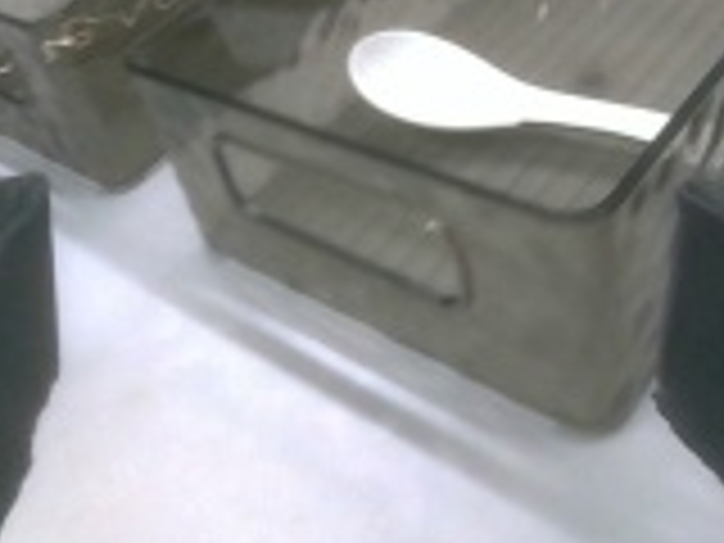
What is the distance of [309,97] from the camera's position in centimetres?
34.7

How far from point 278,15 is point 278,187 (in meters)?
0.067

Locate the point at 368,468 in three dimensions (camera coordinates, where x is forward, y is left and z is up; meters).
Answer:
(0.260, -0.001, -0.050)

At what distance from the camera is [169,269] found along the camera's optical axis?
1.071 ft

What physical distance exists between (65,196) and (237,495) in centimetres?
15.7

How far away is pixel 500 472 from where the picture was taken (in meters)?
0.253

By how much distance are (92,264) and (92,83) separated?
0.206 feet

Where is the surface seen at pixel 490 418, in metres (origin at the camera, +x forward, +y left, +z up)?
(0.264, -0.033, -0.037)

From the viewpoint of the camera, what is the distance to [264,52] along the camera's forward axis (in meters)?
0.323

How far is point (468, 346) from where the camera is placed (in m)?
0.259

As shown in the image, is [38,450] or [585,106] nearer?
[38,450]

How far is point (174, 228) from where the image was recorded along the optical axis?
1.118ft

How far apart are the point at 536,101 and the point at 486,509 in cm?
13.9

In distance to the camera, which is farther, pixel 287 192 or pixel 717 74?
pixel 287 192

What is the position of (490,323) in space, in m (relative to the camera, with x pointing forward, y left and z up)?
(0.243, -0.030, -0.012)

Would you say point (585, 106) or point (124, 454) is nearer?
point (124, 454)

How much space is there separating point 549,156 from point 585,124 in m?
0.019

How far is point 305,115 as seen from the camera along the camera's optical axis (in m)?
0.349

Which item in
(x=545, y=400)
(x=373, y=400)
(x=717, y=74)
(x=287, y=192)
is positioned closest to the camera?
(x=717, y=74)

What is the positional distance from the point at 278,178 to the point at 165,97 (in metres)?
0.041

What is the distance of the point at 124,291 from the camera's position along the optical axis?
1.062 ft

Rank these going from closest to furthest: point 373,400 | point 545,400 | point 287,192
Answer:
point 545,400, point 373,400, point 287,192

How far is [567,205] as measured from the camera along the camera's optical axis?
310mm
